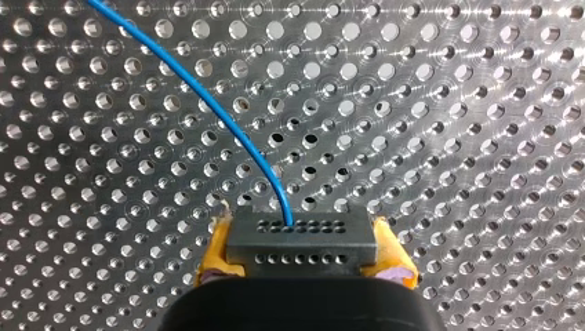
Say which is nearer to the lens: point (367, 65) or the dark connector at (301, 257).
That's the dark connector at (301, 257).
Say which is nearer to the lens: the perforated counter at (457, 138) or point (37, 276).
That's the perforated counter at (457, 138).
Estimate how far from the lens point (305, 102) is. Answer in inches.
About 9.2in.
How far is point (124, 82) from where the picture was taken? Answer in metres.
Close to 0.237m.
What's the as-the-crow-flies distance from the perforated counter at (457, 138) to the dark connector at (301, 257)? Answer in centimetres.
Approximately 15.5cm.
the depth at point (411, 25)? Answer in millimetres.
Depth: 215mm.
